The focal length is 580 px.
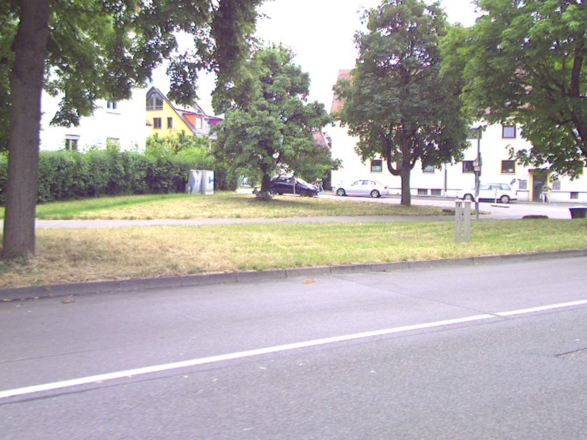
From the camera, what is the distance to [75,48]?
1160 centimetres

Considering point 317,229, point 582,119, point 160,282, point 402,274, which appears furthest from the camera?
point 582,119

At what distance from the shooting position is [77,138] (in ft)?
96.3

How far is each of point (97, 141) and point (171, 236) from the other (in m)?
20.4

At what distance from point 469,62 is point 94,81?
1387 centimetres

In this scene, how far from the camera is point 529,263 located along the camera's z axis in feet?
42.7

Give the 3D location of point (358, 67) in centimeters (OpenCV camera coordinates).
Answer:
(328, -754, 2990)

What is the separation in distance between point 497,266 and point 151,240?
23.1 feet

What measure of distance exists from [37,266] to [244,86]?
4518mm

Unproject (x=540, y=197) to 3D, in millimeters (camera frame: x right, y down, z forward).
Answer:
(19591, -1802, 48945)

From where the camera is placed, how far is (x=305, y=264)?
34.3 feet

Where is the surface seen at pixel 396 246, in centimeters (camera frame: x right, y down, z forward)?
(219, 54, 1290)

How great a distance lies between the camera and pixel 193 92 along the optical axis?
11008mm

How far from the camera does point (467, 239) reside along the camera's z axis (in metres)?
15.7

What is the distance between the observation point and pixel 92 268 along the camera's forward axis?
8.47m

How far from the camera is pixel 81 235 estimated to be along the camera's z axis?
12.1m

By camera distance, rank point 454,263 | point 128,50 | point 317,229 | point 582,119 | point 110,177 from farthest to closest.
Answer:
point 110,177
point 582,119
point 317,229
point 454,263
point 128,50

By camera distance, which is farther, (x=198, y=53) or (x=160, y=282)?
(x=198, y=53)

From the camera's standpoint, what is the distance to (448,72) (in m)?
23.7

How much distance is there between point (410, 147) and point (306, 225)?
18.3 meters

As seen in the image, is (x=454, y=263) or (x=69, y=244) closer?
(x=69, y=244)

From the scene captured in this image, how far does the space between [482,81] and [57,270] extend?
15.5 metres

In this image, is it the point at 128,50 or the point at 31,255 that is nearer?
the point at 31,255
